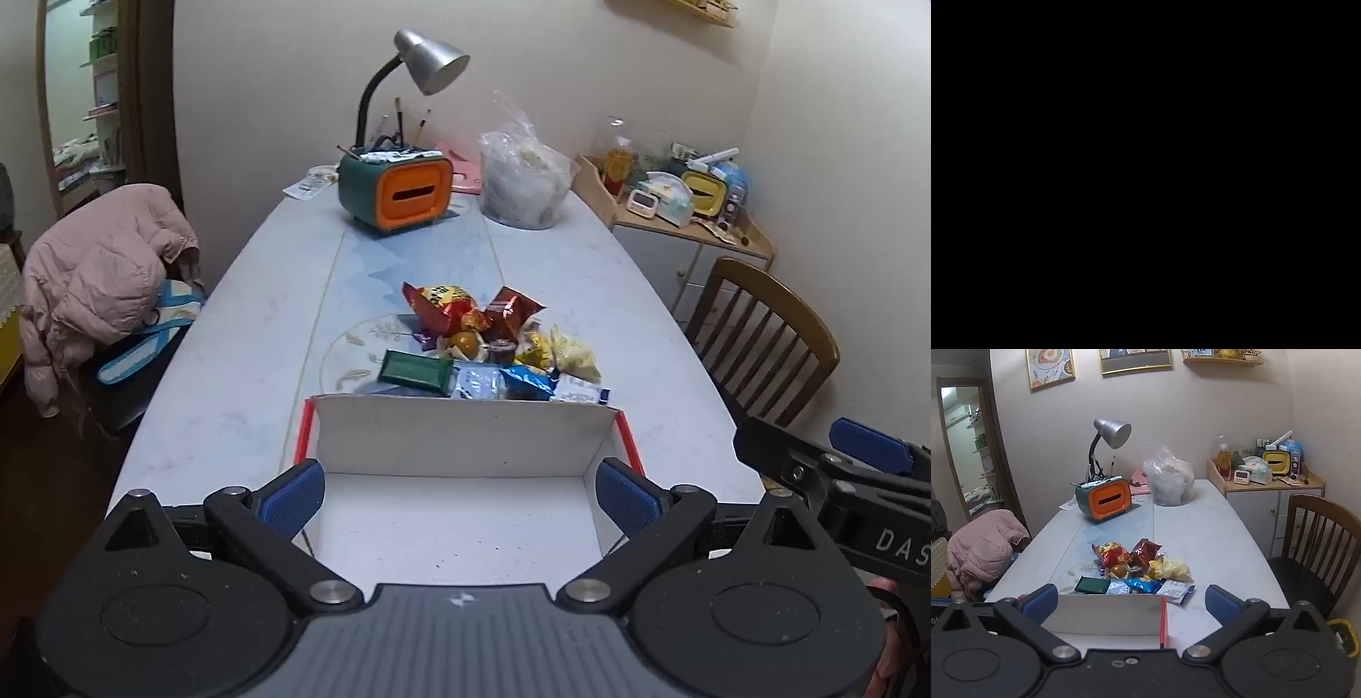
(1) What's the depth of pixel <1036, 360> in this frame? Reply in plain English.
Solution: Pixel <1036, 360> lies at roughly 99.5 cm from the camera.
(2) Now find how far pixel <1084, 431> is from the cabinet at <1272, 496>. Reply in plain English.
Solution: Between the cabinet at <1272, 496> and pixel <1084, 431>, the distance is 107.5 cm.
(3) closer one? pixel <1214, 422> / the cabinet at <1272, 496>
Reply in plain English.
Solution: Of pixel <1214, 422> and the cabinet at <1272, 496>, the camera is closer to the cabinet at <1272, 496>.
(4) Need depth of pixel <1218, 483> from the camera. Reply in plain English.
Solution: Relative to the camera, pixel <1218, 483> sits at a depth of 106.5 cm.
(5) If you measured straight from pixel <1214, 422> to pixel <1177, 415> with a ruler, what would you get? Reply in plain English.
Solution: Taking depth into account, pixel <1214, 422> and pixel <1177, 415> are 21.7 cm apart.
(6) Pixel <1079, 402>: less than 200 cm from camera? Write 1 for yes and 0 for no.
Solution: 1
